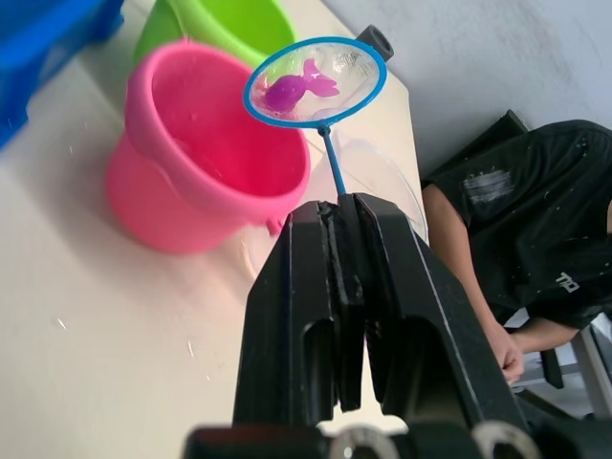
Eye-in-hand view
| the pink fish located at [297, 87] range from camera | 20.1 cm |
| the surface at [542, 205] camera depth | 79.2 cm |
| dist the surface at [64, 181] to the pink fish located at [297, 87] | 15.0 cm |
